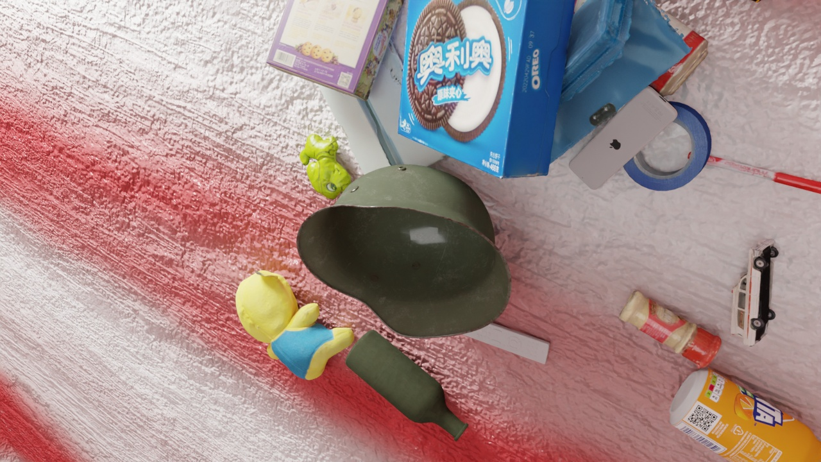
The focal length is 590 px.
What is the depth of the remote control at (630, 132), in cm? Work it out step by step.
Opposite edges: (577, 176), (664, 99)
True span across the view ~ 12.6 cm
Span in the image = sqrt((664 - 577)**2 + (176 - 99)**2) = 116 px
Depth = focal length * true span / span in the image = 590 * 12.6 / 116 = 64.1 cm
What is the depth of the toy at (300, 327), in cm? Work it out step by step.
Opposite edges: (240, 282), (335, 355)
True span across the view ~ 20.0 cm
Span in the image = sqrt((335 - 240)**2 + (355 - 282)**2) = 120 px
Depth = focal length * true span / span in the image = 590 * 20.0 / 120 = 98.3 cm
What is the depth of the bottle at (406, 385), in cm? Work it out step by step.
Opposite edges: (355, 343), (462, 434)
True span across the view ~ 21.5 cm
Span in the image = sqrt((462 - 355)**2 + (434 - 343)**2) = 140 px
Depth = focal length * true span / span in the image = 590 * 21.5 / 140 = 90.6 cm
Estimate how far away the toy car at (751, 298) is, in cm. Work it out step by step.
Opposite edges: (758, 245), (753, 345)
True span across the view ~ 10.8 cm
Span in the image = sqrt((758 - 753)**2 + (345 - 245)**2) = 100 px
Depth = focal length * true span / span in the image = 590 * 10.8 / 100 = 63.7 cm
